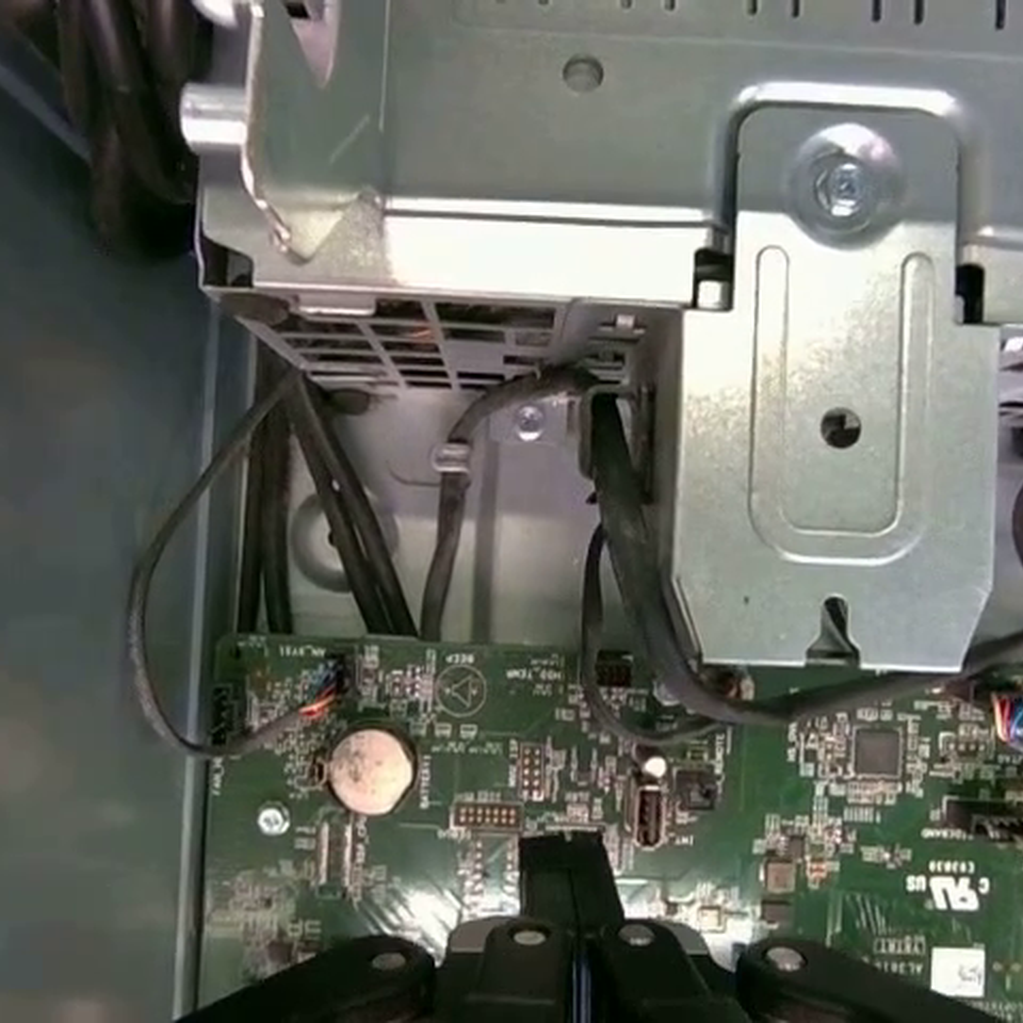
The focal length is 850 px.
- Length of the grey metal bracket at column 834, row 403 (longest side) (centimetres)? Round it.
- At its longest, the grey metal bracket at column 834, row 403 measures roughly 8 cm.
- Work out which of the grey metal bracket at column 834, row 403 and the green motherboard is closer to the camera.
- Between the grey metal bracket at column 834, row 403 and the green motherboard, the one more in the foreground is the grey metal bracket.
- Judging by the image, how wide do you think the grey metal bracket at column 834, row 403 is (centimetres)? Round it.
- The estimated width of the grey metal bracket at column 834, row 403 is 5 cm.
